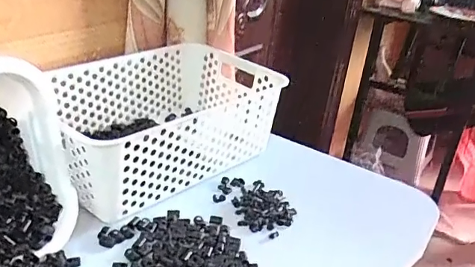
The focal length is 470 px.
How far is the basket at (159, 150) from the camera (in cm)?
62.5
